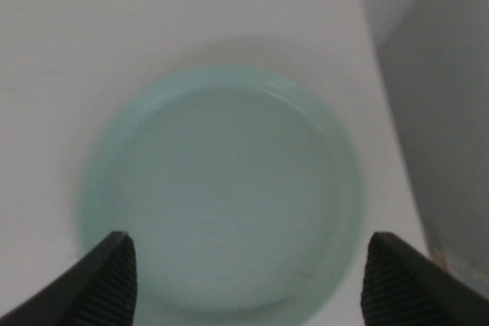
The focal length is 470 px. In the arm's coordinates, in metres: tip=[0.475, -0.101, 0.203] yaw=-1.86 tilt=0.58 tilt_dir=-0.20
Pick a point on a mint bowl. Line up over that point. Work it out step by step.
Mint bowl: pixel (223, 194)
Going straight down, the gripper lands at: (251, 259)
Error right in the image ≈ -0.018 m
Error up in the image ≈ 0.043 m
Image right, in the arm's axes = (cos(yaw), sin(yaw)) = (cos(-1.86), sin(-1.86)) = (-0.285, -0.958)
Image up, in the arm's axes = (-sin(yaw), cos(yaw)) = (0.958, -0.285)
Move = error right × image right + error up × image up = -0.018 × (-0.285, -0.958) + 0.043 × (0.958, -0.285) = (0.046, 0.005) m
New position = tip + move = (0.475, -0.101) + (0.046, 0.005) = (0.521, -0.096) m
Length of the move = √(0.046² + 0.005²) = 0.046 m
Lined up before the move (within 0.02 m)? 0.046 ≥ 0.02, so no
